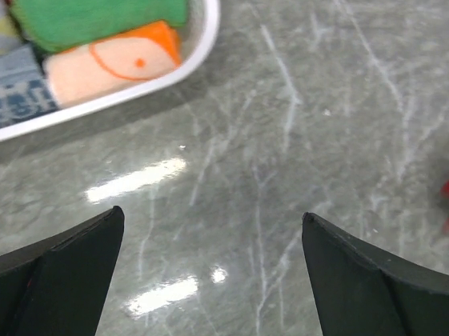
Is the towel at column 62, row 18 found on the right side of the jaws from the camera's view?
Nope
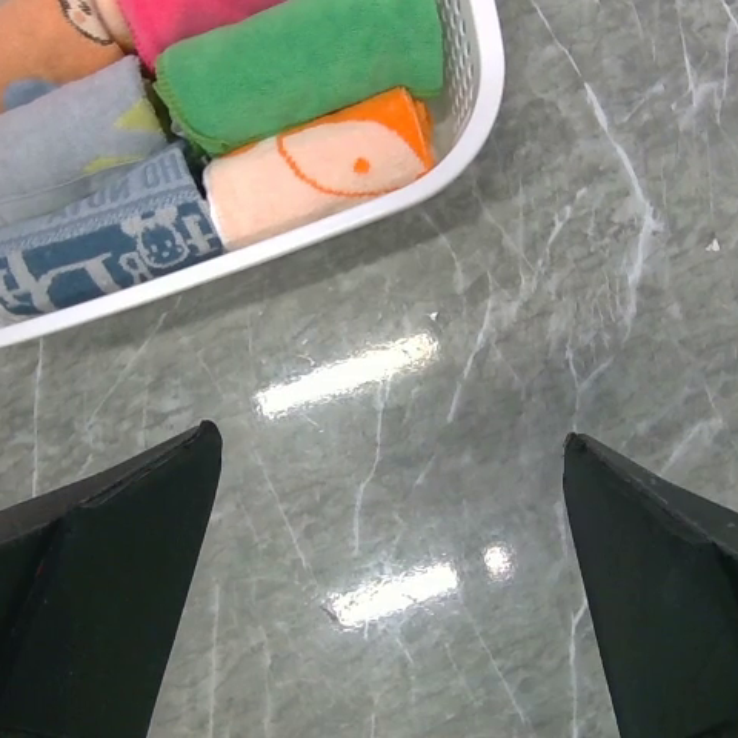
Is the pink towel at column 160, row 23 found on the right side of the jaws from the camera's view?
Nope
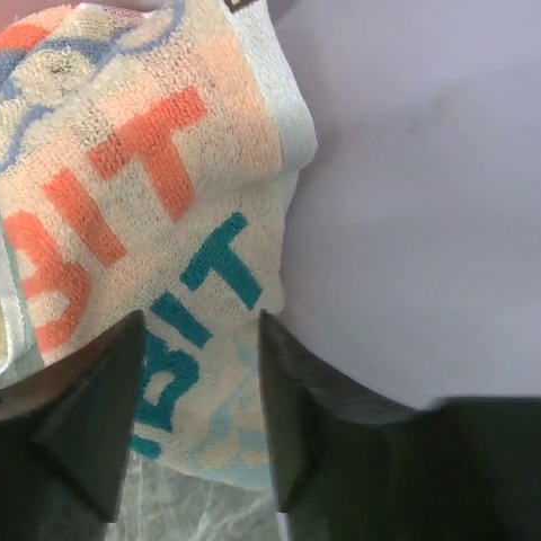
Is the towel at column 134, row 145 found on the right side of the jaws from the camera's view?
Nope
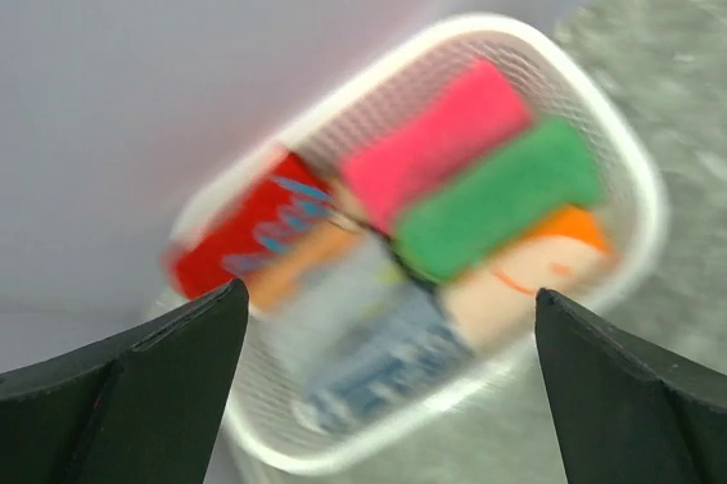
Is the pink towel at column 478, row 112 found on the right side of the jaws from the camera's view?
Yep
